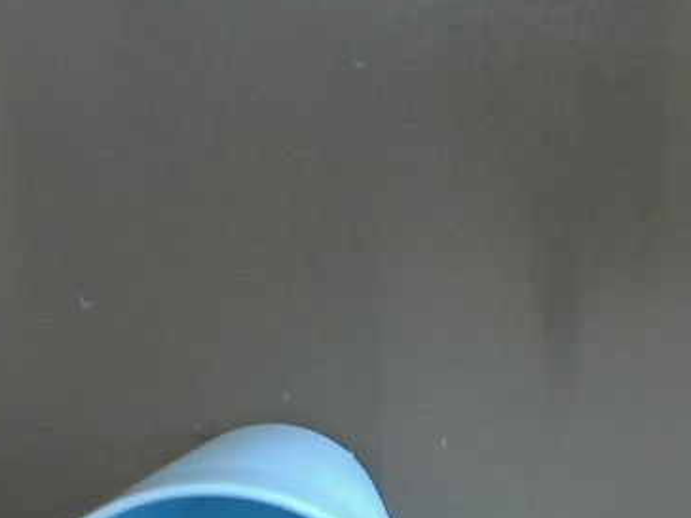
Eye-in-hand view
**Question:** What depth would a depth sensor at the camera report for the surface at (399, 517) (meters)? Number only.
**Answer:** 0.227

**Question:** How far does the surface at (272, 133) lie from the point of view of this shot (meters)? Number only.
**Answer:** 0.223

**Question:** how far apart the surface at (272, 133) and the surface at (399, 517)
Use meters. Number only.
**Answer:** 0.104

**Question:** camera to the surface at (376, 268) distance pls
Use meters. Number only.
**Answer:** 0.224

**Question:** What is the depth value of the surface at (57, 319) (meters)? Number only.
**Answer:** 0.228

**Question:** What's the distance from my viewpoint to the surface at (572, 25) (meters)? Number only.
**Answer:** 0.218

